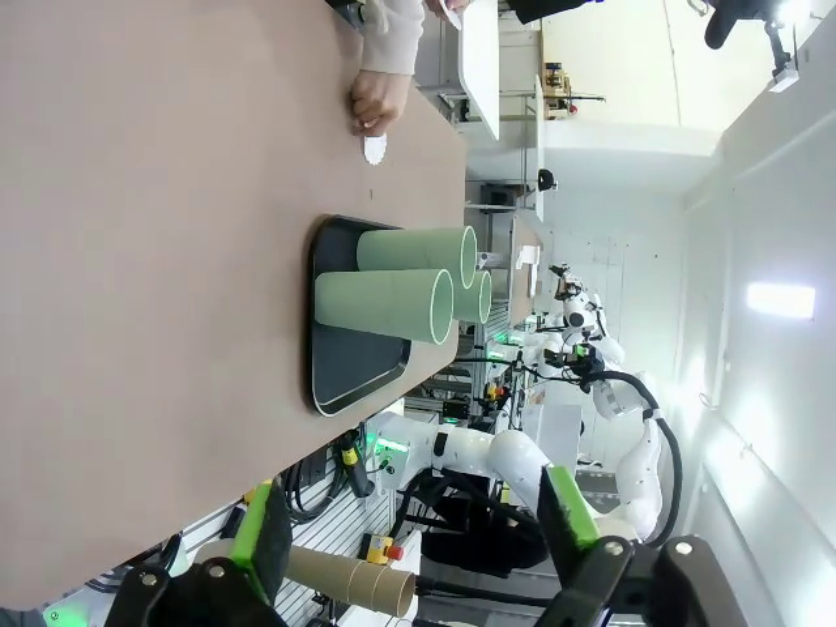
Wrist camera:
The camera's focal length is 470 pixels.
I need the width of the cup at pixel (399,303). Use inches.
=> 2.9 inches
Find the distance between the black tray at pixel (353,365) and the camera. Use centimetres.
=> 68.9 centimetres
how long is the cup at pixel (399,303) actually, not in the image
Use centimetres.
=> 16.6 centimetres
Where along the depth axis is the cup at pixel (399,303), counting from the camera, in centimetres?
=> 51.5 centimetres
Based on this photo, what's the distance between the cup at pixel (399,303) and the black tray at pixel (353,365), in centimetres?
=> 20.6 centimetres
